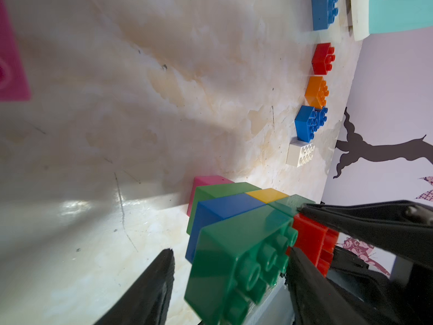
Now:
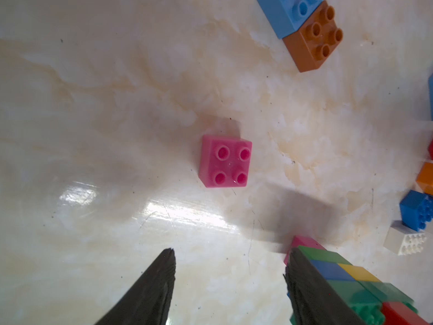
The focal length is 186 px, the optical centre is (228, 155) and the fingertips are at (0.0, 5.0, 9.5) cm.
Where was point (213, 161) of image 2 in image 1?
out of view
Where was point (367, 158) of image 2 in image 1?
[263, 68]
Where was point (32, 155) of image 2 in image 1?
out of view
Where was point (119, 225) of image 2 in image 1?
out of view
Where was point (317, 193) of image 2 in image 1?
[212, 116]
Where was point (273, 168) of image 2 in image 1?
[127, 77]
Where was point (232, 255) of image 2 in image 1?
[91, 240]
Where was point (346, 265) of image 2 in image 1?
[256, 191]
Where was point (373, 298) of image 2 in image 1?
[284, 215]
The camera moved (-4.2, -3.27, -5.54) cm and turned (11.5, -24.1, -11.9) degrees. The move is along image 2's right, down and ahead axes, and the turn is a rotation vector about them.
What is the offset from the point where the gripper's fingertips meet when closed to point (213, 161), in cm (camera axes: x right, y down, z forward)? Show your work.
Same point in image 1: out of view, so can't triangulate
Estimated depth: about 11.9 cm
Right of the camera = (x - centre x) * depth / focal length = (213 - 228) * 11.9 / 186 = -1.0 cm
Down from the camera = (y - centre y) * depth / focal length = (161 - 155) * 11.9 / 186 = 0.4 cm
Offset = (right, down, depth) - fingertips = (-1.0, 0.4, 11.9) - (0.0, 5.0, 9.5) = (-1.0, -4.6, 2.4) cm
Between the fingers? no
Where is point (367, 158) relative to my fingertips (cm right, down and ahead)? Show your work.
Same point in image 1: (263, 68)
Lens distortion: small, but non-square pixels can throw off triangulation
Estimated depth: about 22.0 cm
Right of the camera = (x - centre x) * depth / focal length = (367 - 228) * 22.0 / 186 = 16.4 cm
Down from the camera = (y - centre y) * depth / focal length = (158 - 155) * 22.0 / 186 = 0.4 cm
Offset = (right, down, depth) - fingertips = (16.4, 0.4, 22.0) - (0.0, 5.0, 9.5) = (16.4, -4.6, 12.5) cm
Between the fingers? no
